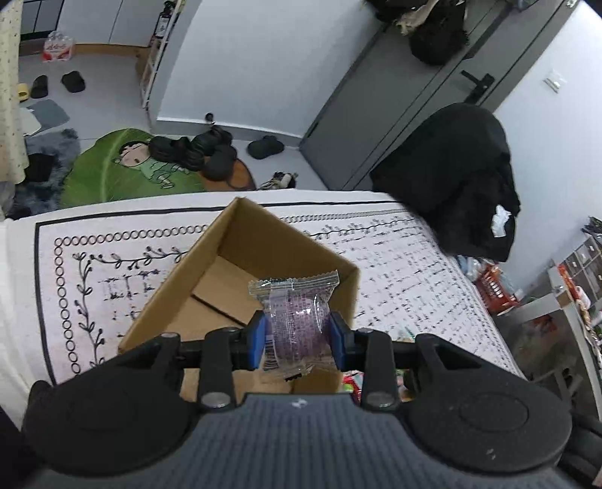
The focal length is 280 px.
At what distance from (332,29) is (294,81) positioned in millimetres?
352

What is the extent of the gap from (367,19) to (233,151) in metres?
0.998

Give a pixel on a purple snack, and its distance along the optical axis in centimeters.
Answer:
[295,324], 13.8 centimeters

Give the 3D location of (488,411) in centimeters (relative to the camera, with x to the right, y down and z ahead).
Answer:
(4.5, 3.8, 4.6)

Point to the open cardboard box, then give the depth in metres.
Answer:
[210,297], 0.290 metres

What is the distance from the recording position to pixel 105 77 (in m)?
1.156

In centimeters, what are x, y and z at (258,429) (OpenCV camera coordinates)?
(-0.8, 3.8, 5.0)

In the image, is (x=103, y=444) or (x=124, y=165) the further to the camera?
(x=124, y=165)

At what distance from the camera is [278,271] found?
0.323 m

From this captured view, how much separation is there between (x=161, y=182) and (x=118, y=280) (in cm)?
81.8

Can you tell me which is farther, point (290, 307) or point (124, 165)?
point (124, 165)

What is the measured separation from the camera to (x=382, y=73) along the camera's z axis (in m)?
1.189

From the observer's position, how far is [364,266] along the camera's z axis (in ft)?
1.512

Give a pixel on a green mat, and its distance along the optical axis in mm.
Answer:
(125,165), 888 mm

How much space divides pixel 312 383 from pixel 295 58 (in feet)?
4.523

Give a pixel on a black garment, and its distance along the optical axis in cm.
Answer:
[454,177], 58.1 cm

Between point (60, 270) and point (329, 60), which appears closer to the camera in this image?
point (60, 270)

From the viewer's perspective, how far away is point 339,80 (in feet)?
4.456

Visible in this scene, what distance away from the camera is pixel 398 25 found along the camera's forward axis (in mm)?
882

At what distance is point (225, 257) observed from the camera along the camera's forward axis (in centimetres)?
33.3

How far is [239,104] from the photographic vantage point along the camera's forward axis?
1225mm
